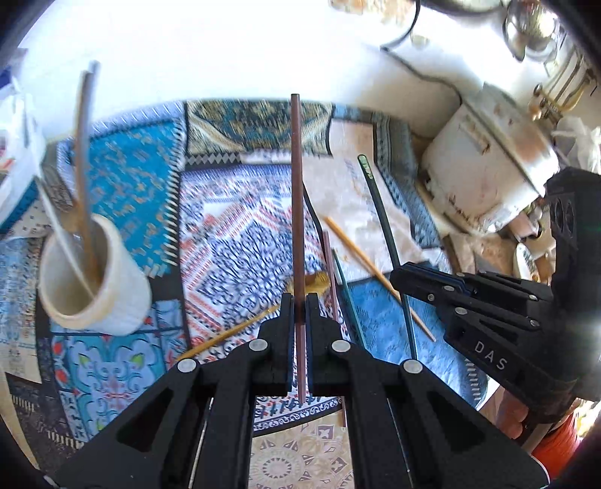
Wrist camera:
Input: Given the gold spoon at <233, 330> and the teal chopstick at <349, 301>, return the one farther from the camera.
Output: teal chopstick
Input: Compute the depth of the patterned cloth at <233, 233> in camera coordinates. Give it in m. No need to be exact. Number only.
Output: 0.26
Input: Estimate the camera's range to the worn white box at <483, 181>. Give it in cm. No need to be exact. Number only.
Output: 30
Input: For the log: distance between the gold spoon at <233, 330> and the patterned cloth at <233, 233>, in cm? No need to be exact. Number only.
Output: 11
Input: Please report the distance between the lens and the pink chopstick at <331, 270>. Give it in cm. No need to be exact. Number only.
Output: 27
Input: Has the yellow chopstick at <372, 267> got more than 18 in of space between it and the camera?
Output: no
